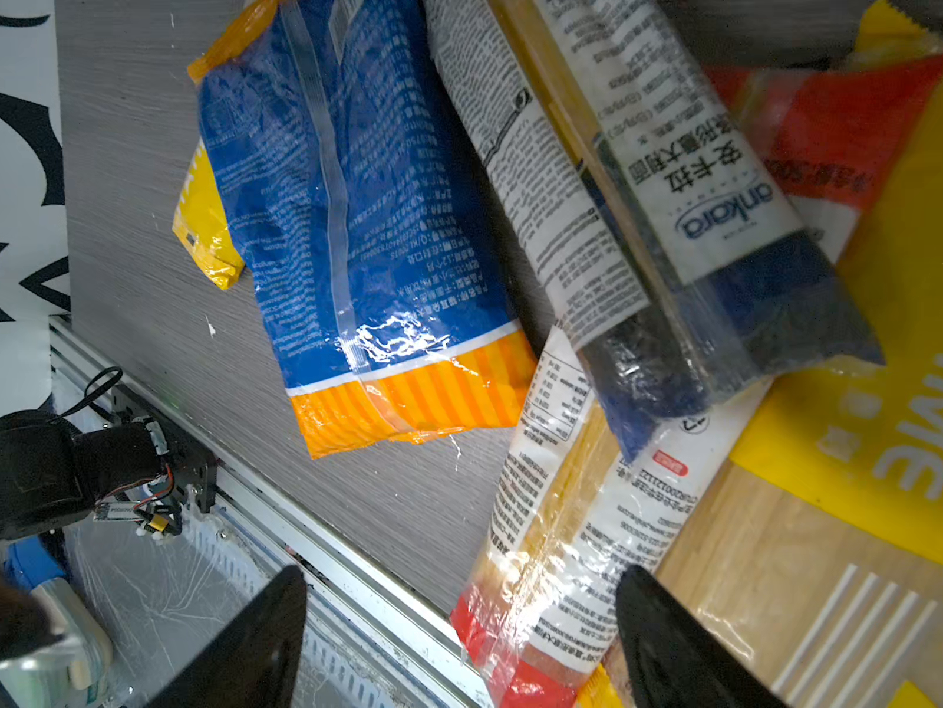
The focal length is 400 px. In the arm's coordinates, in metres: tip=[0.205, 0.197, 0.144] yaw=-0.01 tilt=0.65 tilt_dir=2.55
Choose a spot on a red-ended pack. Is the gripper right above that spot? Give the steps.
Red-ended pack: at (567, 521)
Where the gripper would land: (571, 458)
Error right in the image: about 0.000 m
Error up in the image: about -0.023 m
Image right, in the arm's axes = (cos(yaw), sin(yaw)) = (cos(-0.01), sin(-0.01)) = (1.000, -0.010)
Image up, in the arm's axes = (-sin(yaw), cos(yaw)) = (0.010, 1.000)
Move = error right * image right + error up * image up = 0.000 * (1.000, -0.010) + (-0.023) * (0.010, 1.000) = (0.000, -0.023) m
Goal = tip + move = (0.205, 0.197) + (0.000, -0.023) = (0.205, 0.174) m
Length of the move = sqrt(0.000^2 + (-0.023)^2) = 0.023 m
Lined up (within 0.02 m)? 0.023 >= 0.02, so no
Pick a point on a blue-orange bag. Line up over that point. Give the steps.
Blue-orange bag: at (365, 245)
Where the gripper would land: (571, 458)
Error right in the image: about -0.103 m
Error up in the image: about 0.089 m
Image right, in the arm's axes = (cos(yaw), sin(yaw)) = (cos(-0.01), sin(-0.01)) = (1.000, -0.010)
Image up, in the arm's axes = (-sin(yaw), cos(yaw)) = (0.010, 1.000)
Move = error right * image right + error up * image up = -0.103 * (1.000, -0.010) + 0.089 * (0.010, 1.000) = (-0.102, 0.090) m
Goal = tip + move = (0.205, 0.197) + (-0.102, 0.090) = (0.103, 0.287) m
Length of the move = sqrt((-0.102)^2 + 0.090^2) = 0.136 m
Lined up before moving (within 0.02 m)? 0.136 >= 0.02, so no
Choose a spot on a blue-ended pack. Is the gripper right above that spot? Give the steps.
Blue-ended pack: at (720, 245)
Where the gripper would land: (571, 458)
Error right in the image: about 0.048 m
Error up in the image: about 0.078 m
Image right, in the arm's axes = (cos(yaw), sin(yaw)) = (cos(-0.01), sin(-0.01)) = (1.000, -0.010)
Image up, in the arm's axes = (-sin(yaw), cos(yaw)) = (0.010, 1.000)
Move = error right * image right + error up * image up = 0.048 * (1.000, -0.010) + 0.078 * (0.010, 1.000) = (0.049, 0.078) m
Goal = tip + move = (0.205, 0.197) + (0.049, 0.078) = (0.254, 0.275) m
Length of the move = sqrt(0.049^2 + 0.078^2) = 0.092 m
Lined up (within 0.02 m)? 0.092 >= 0.02, so no
